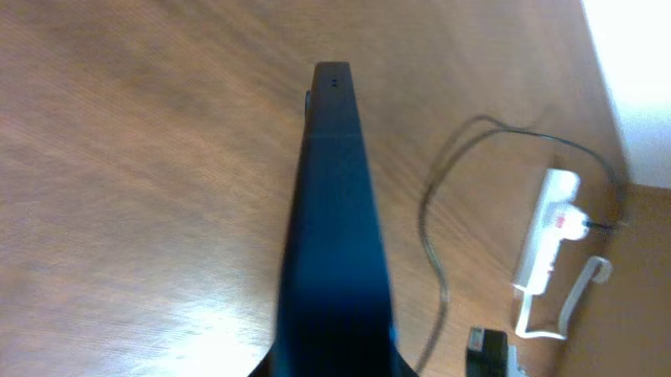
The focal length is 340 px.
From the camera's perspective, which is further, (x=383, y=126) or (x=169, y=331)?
(x=383, y=126)

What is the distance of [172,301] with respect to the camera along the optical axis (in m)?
0.23

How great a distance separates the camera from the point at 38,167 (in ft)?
0.58

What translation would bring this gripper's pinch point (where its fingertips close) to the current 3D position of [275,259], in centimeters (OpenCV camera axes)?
(-4.8, 2.3, 17.9)

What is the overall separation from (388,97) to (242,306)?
0.717 ft

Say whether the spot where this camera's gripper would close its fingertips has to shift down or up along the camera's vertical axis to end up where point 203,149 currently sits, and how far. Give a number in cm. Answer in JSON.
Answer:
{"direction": "up", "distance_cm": 6.0}

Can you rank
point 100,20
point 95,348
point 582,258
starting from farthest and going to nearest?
point 582,258 > point 95,348 > point 100,20

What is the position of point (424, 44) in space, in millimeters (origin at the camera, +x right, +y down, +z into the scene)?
(85, -140, 328)

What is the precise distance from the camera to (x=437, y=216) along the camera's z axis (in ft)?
1.29

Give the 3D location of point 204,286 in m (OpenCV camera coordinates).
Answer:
(-0.094, 0.070, 0.244)

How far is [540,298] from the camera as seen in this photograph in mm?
636

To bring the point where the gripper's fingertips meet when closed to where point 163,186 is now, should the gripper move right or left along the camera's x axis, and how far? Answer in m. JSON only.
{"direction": "left", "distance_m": 0.109}

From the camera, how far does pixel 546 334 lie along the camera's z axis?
2.213 feet

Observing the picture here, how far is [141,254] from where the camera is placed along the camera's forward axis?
21.5 cm

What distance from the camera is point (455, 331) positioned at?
0.47m

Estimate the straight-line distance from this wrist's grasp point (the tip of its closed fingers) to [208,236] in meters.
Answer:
0.17

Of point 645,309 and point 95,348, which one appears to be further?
point 645,309

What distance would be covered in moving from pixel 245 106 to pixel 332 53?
0.279 ft

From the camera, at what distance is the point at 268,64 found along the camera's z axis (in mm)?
241

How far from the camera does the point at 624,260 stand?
819mm

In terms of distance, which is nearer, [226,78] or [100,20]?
[100,20]

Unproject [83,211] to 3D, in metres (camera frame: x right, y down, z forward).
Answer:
(-0.144, 0.013, 0.192)

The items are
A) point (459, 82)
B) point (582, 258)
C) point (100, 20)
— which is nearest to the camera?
point (100, 20)

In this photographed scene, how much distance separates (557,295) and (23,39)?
2.788ft

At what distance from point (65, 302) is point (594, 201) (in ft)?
2.89

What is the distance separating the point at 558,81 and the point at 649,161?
0.47 meters

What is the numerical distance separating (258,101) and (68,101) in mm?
108
